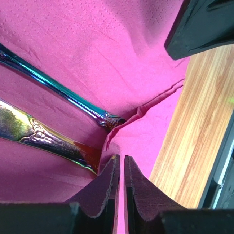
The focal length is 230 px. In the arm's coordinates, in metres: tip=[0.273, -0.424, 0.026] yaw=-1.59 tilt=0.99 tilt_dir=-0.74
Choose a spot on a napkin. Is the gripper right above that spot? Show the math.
Napkin: pixel (51, 33)
Spot straight below the gripper: (108, 157)
Error right in the picture ≈ -0.041 m
Error up in the picture ≈ 0.072 m
Picture right, in the arm's axes = (cos(yaw), sin(yaw)) = (cos(-1.59), sin(-1.59)) = (-0.019, -1.000)
Picture up, in the arm's axes = (-sin(yaw), cos(yaw)) = (1.000, -0.019)
Move = error right × picture right + error up × picture up = -0.041 × (-0.019, -1.000) + 0.072 × (1.000, -0.019) = (0.073, 0.040) m
New position = tip + move = (0.273, -0.424) + (0.073, 0.040) = (0.346, -0.384) m
Length of the move = √(0.073² + 0.040²) = 0.083 m
Lined up (within 0.02 m)? 0.083 ≥ 0.02, so no
